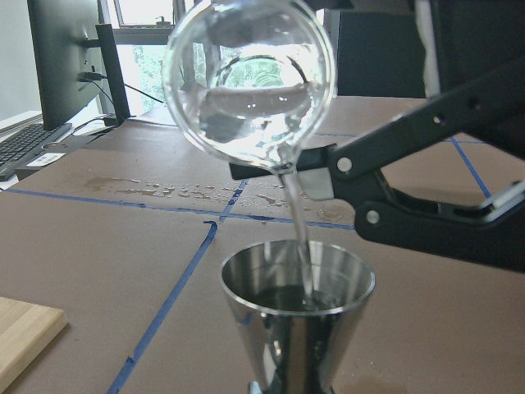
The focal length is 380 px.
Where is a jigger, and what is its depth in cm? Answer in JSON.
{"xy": [296, 342], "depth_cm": 17.3}
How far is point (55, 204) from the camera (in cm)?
60.9
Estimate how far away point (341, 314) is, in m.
0.171
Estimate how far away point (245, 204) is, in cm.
60.0
